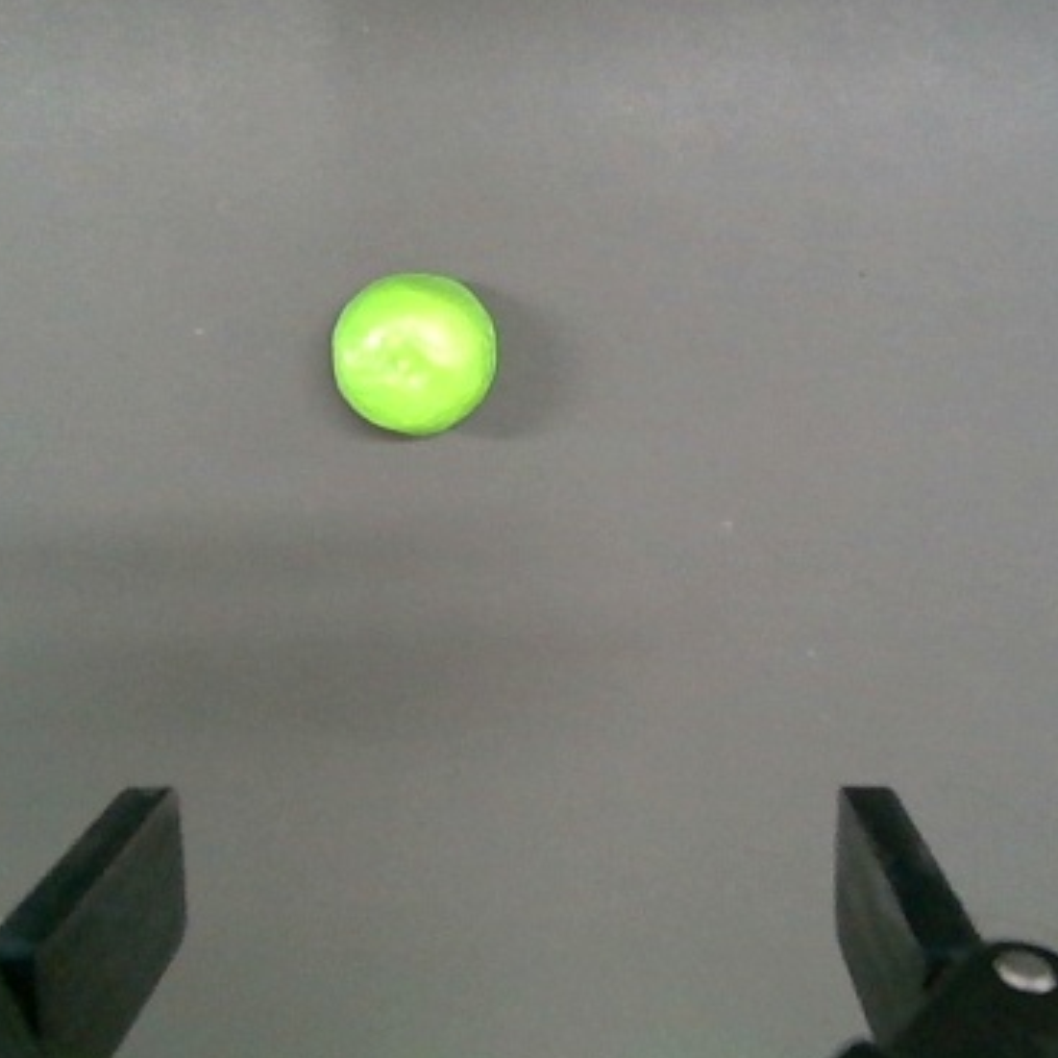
Seen from the camera, the apple lies at a depth of 505 mm.
A grasp on the apple requires a jaw opening of about 76 mm.
